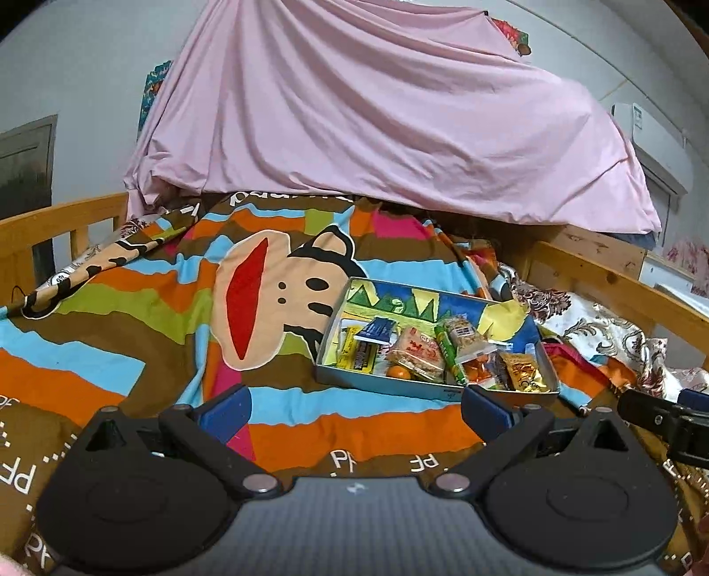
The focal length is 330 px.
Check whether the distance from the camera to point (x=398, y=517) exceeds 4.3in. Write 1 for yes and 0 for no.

0

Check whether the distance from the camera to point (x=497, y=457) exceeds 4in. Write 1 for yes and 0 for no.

0

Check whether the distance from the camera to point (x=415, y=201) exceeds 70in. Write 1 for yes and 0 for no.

0

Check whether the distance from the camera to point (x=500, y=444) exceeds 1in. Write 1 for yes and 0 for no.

1

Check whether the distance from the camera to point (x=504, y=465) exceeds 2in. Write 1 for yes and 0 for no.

1

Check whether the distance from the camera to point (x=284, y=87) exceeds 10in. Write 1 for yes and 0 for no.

1

